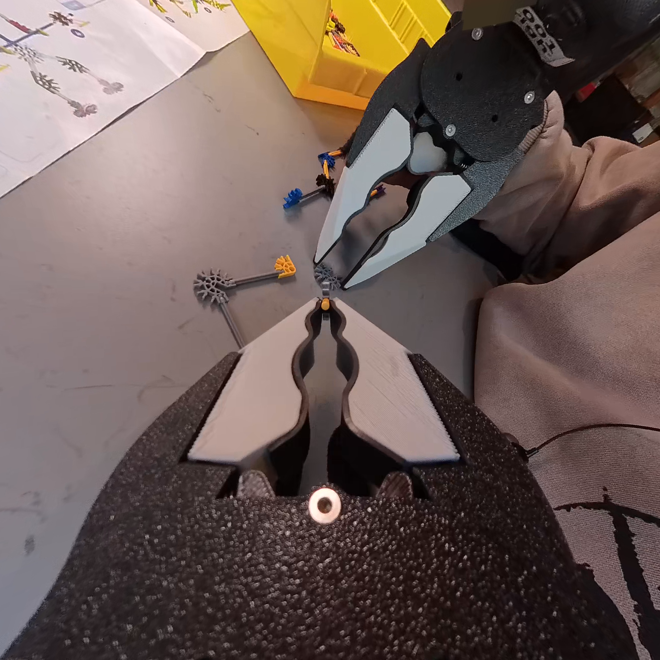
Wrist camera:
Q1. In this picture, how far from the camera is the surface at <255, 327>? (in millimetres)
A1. 166 mm

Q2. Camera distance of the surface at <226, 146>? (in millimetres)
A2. 209 mm

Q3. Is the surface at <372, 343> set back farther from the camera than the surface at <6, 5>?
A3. No

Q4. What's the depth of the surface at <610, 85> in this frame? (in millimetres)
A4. 2305 mm

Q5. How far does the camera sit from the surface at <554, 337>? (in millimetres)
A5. 216 mm

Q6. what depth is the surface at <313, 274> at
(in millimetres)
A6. 203 mm

